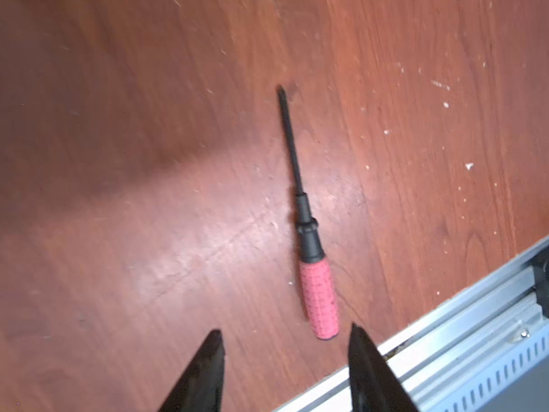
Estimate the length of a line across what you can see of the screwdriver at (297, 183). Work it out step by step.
True span ≈ 16.3 cm
Endpoints: (279, 86), (327, 339)
Span in pixels = sqrt((327 - 279)^2 + (339 - 86)^2) = 258 px
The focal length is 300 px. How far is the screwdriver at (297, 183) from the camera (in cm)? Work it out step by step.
Distance = focal length * true span / span in pixels = 300 * 16.3 / 258 = 19.0 cm
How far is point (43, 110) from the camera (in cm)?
15.7
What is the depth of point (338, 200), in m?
0.22
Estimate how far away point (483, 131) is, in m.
0.26
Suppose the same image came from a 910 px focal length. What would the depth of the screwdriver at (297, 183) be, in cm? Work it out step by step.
Distance = focal length * true span / span in pixels = 910 * 16.3 / 258 = 57.5 cm
